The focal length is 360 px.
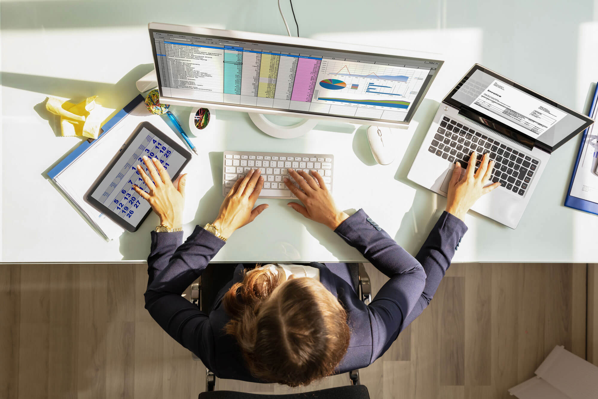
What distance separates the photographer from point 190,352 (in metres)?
1.70

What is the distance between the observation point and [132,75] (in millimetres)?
1050

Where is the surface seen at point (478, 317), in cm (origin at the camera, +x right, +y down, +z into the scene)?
(88, 58, 178)

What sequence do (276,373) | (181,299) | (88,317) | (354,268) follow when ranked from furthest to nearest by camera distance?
(88,317) → (354,268) → (181,299) → (276,373)

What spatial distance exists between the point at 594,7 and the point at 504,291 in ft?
4.08

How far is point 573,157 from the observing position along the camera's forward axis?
3.79 ft

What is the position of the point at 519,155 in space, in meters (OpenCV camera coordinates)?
(0.68, -0.14, 1.11)

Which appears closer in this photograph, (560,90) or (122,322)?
(560,90)

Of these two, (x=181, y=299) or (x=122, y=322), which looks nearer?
(x=181, y=299)

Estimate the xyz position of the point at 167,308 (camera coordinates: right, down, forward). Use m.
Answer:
(-0.36, 0.30, 0.98)

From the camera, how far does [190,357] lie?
1.67 m

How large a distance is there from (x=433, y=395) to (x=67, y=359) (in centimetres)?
172

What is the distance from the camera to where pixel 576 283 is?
182 centimetres

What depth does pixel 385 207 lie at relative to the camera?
3.67 feet

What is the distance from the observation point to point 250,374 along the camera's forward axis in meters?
0.91

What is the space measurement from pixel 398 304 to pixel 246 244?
0.47 meters

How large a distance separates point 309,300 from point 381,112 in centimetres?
52

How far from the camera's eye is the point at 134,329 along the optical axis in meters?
1.65

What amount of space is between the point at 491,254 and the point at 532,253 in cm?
13

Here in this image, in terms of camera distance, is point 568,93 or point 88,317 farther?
point 88,317

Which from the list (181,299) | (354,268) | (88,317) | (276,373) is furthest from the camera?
(88,317)

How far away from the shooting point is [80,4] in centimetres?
103

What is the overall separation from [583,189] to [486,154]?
35 centimetres
